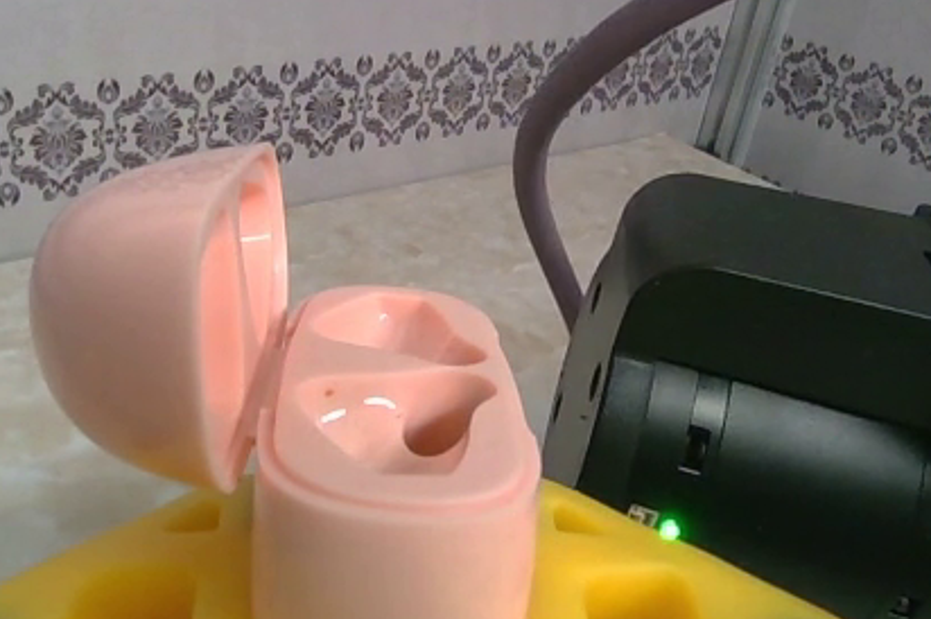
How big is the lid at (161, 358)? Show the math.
True span ≈ 2.6 cm
Opposite edges: (153, 165), (166, 474)
Span in the image = √((166 − 153)² + (474 − 165)²) = 309 px
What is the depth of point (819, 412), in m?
0.13
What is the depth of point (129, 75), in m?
0.52
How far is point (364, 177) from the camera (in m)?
0.65
